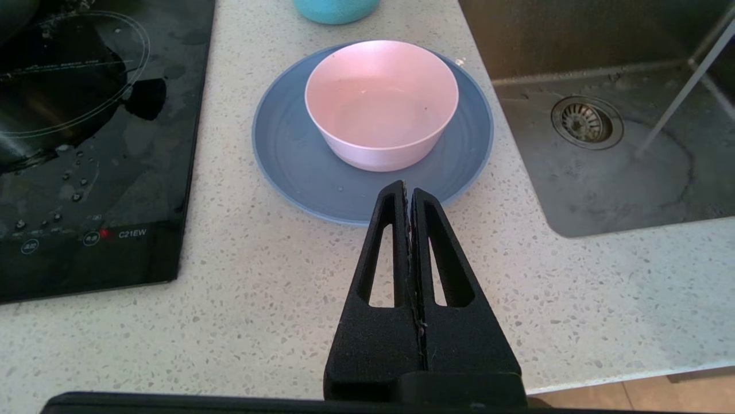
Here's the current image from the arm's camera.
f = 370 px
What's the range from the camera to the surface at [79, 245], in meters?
0.283 meters.
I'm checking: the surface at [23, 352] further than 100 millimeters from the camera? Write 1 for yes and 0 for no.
1
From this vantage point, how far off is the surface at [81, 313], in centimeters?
26.2 centimeters.
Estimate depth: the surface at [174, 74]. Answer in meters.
0.374 meters.
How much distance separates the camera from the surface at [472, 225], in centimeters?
28.7 centimeters.
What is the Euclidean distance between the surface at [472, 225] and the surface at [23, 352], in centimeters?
32.5 centimeters.
